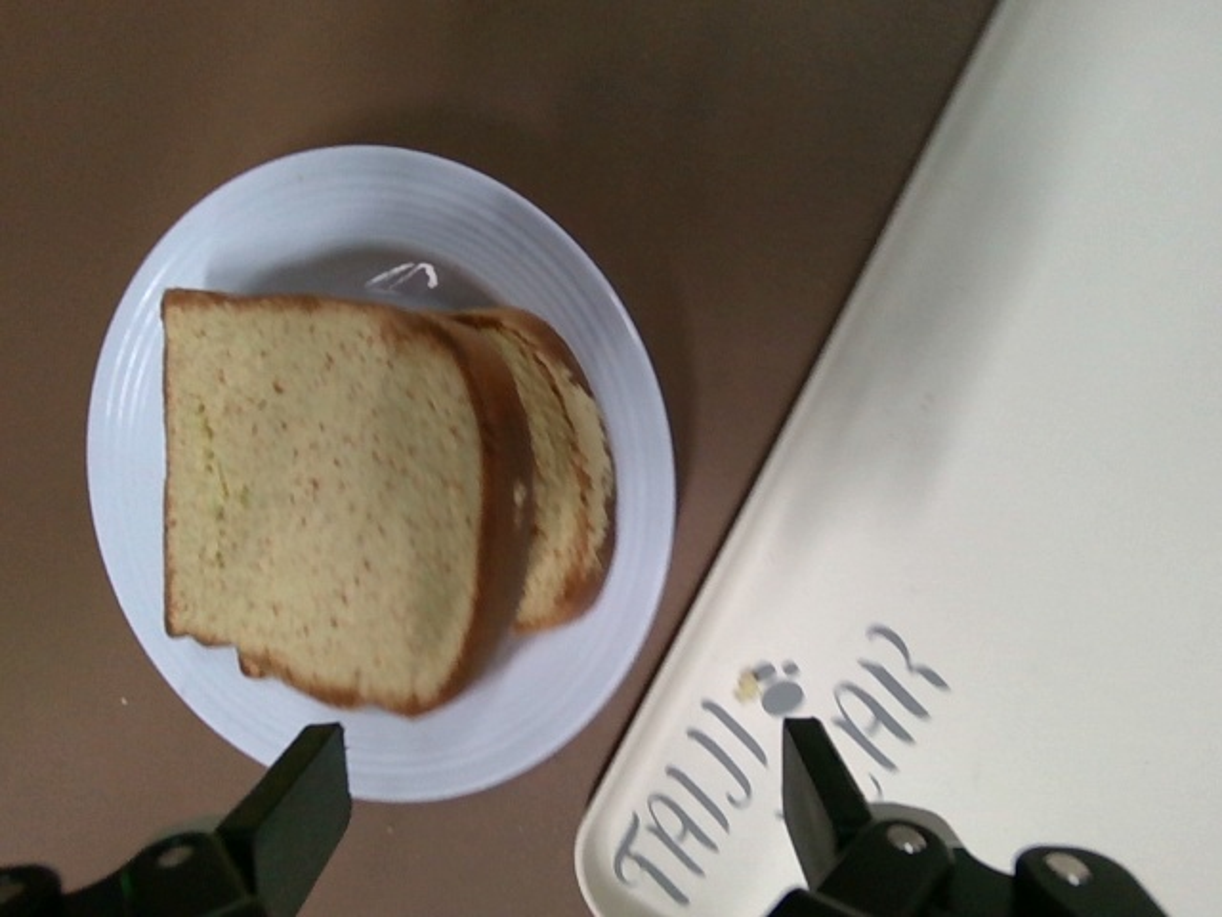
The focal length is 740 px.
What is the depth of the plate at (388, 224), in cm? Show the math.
Physical size ≈ 21.9 cm
Opposite edges: (381, 148), (381, 799)
Apparent size = 799 - 148 = 651 px
Distance from the camera = focal length · physical size / apparent size = 740 · 21.9 / 651 = 24.9 cm
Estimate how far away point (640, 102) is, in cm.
24.0
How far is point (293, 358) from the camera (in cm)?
20.6
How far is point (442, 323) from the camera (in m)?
0.202
